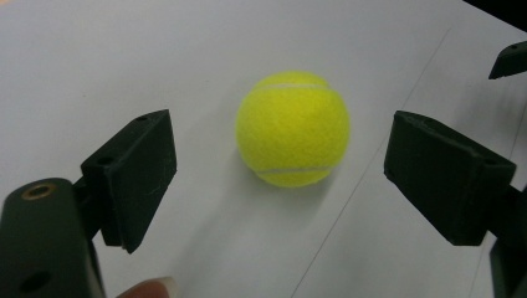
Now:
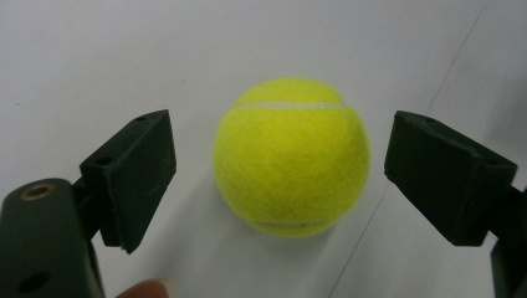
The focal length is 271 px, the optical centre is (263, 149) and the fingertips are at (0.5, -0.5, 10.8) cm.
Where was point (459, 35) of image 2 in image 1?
[429, 49]
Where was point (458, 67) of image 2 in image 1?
[428, 74]
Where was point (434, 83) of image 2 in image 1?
[408, 86]
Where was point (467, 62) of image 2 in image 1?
[436, 70]
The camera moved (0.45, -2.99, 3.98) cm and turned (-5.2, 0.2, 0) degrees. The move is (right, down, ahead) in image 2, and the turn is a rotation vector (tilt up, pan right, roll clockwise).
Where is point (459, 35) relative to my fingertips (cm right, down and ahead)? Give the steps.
In image 1: (429, 49)
Lens distortion: small
Without the rotation = (429, 49) rotated by (5.2, -0.2, 0) degrees = (434, 20)
Parallax in x = 434 - 459 = -25 px
Pixels from centre = 434 - 263 = 171 px
Depth = (focal length * move right - pixels from centre * move ahead) / parallax = (271 * 0.45 - 171 * 3.98) / (-25) = (121.95 - 680.58) / (-25) = -558.63 / (-25) = 22.3 cm
Right of the camera ≈ 16.3 cm
Down from the camera ≈ -9.5 cm
Offset = (right, down, depth) - fingertips = (16.3, -9.5, 22.3) - (0.5, -0.5, 10.8) = (15.8, -9.0, 11.5) cm
Would closing now pinch that exact spot? no
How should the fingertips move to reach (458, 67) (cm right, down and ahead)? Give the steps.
In image 1: (428, 74)
Lens distortion: small
Without the rotation = (428, 74) rotated by (5.2, -0.2, 0) degrees = (432, 47)
Parallax in x = 432 - 458 = -26 px
Pixels from centre = 432 - 263 = 169 px
Depth = (focal length * move right - pixels from centre * move ahead) / parallax = (271 * 0.45 - 169 * 3.98) / (-26) = (121.95 - 672.62) / (-26) = -550.67 / (-26) = 21.2 cm
Right of the camera ≈ 15.4 cm
Down from the camera ≈ -6.5 cm
Offset = (right, down, depth) - fingertips = (15.4, -6.5, 21.2) - (0.5, -0.5, 10.8) = (14.9, -6.0, 10.4) cm
Would closing now pinch that exact spot? no
